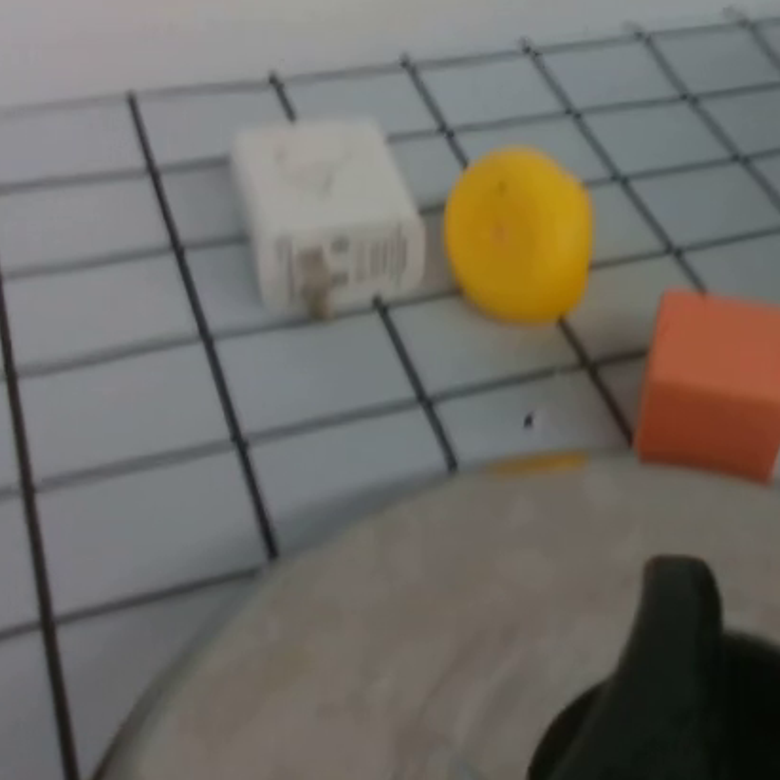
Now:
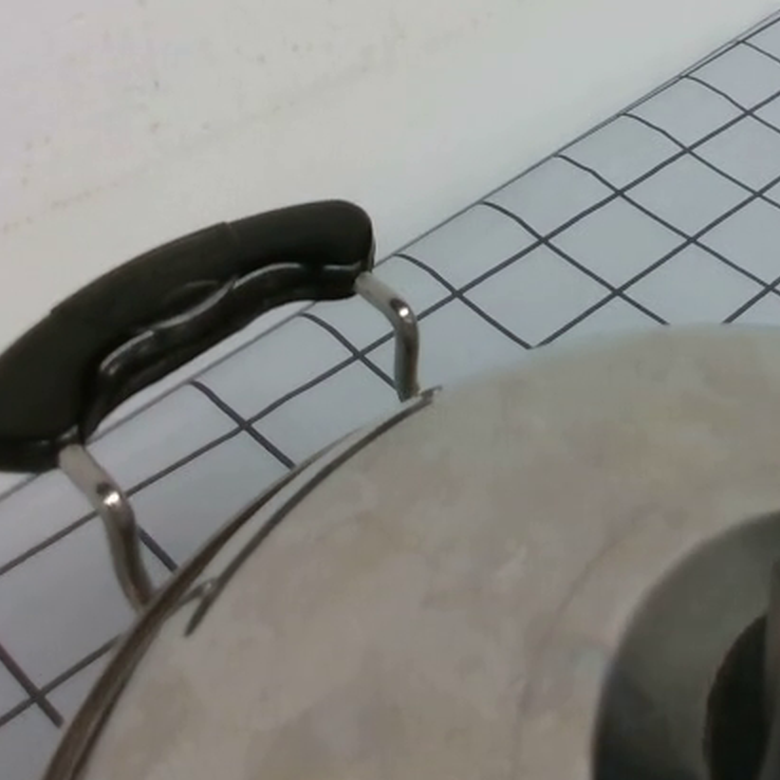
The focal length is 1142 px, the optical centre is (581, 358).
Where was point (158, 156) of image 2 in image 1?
out of view
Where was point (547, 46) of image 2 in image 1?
out of view
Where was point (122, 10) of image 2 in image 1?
out of view
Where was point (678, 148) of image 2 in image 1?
out of view
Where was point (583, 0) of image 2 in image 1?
out of view
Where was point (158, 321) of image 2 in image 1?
out of view
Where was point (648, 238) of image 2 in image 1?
out of view
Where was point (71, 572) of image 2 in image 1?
out of view
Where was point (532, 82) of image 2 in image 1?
out of view
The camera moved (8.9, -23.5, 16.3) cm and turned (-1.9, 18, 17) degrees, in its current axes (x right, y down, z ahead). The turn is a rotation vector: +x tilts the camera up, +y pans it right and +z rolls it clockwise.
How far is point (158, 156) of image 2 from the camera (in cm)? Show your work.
Same point in image 1: out of view, so can't triangulate
Estimated depth: about 35.0 cm
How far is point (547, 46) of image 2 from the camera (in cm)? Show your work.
Same point in image 1: out of view, so can't triangulate
Estimated depth: about 50.8 cm
